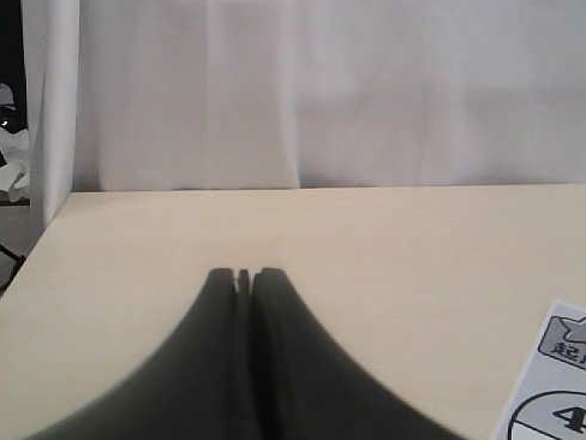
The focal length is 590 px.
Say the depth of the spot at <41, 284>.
53.1 centimetres.
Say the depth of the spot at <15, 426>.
38.9 centimetres.
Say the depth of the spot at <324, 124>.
66.9 centimetres.
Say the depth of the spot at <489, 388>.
41.1 centimetres.
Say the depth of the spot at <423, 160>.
68.9 centimetres.
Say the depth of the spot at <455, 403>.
39.9 centimetres.
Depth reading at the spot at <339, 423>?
6.6 centimetres.
